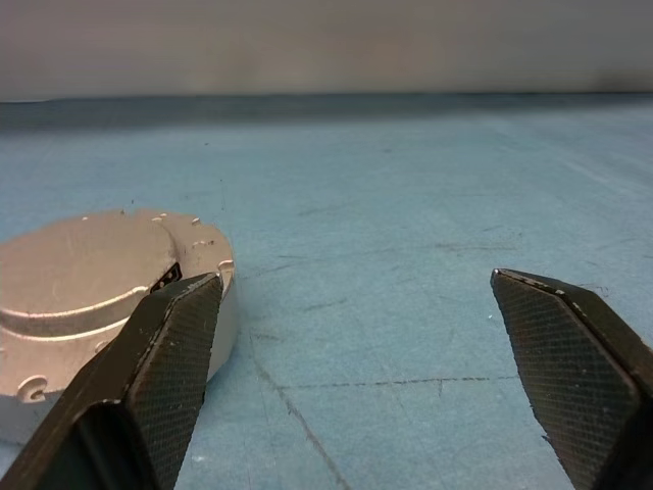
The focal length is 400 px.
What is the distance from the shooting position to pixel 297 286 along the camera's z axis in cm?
21.2

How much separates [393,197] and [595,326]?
0.23m

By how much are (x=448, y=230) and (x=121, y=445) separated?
9.10 inches

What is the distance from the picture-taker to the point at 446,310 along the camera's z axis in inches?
7.83

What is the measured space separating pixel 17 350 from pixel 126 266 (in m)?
0.04

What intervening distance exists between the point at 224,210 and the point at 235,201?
0.044 feet

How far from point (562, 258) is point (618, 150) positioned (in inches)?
9.51

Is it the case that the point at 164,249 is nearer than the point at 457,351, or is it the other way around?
the point at 164,249

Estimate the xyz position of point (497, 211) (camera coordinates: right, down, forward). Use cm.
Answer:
(12.0, -2.7, 28.3)

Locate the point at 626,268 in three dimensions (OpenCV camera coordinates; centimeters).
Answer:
(17.3, 1.1, 22.9)

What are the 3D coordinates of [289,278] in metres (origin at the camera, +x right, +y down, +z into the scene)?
(-0.020, 0.015, 0.218)

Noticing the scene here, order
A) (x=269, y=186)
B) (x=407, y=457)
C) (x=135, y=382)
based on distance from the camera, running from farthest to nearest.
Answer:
(x=269, y=186)
(x=407, y=457)
(x=135, y=382)

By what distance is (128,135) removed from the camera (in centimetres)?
39.5

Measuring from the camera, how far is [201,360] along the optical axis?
8.9 centimetres

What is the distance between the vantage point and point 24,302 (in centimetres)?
11.9

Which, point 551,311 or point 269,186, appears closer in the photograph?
point 551,311

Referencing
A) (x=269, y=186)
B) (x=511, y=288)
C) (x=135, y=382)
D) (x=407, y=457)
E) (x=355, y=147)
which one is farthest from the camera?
(x=355, y=147)

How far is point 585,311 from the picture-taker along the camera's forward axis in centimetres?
7.2

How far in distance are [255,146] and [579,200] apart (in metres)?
0.27

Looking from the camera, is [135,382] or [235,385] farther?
[235,385]

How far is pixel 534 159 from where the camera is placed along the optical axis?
0.37 m

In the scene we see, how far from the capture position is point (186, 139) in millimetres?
388

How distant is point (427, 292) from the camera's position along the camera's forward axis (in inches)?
8.28
